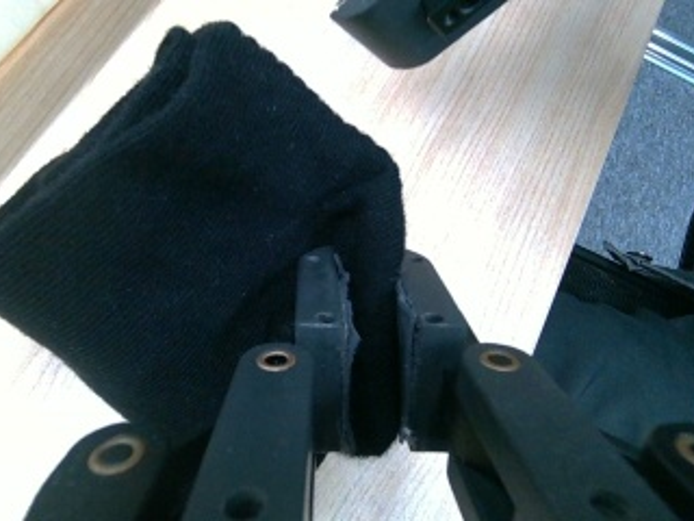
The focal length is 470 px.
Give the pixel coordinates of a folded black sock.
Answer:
[178, 250]

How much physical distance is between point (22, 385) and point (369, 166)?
0.102 metres

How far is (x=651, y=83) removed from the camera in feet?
3.190

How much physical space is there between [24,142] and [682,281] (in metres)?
0.321

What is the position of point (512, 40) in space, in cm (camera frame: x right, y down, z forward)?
(5.8, -7.7, 16.8)

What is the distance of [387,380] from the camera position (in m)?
0.087

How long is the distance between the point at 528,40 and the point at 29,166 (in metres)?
0.168

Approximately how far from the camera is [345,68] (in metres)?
0.155

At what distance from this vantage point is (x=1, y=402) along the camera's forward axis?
0.361 ft

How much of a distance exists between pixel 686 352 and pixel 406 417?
0.208 metres

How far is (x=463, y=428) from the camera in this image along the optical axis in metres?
0.072

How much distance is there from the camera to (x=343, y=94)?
0.152 meters

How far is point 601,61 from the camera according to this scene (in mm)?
172

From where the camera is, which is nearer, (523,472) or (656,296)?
(523,472)

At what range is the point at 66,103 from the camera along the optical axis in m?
0.135

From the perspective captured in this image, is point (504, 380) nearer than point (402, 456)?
Yes

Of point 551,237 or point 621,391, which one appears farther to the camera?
point 621,391

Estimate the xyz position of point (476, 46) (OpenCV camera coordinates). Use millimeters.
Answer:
(44, -74, 165)
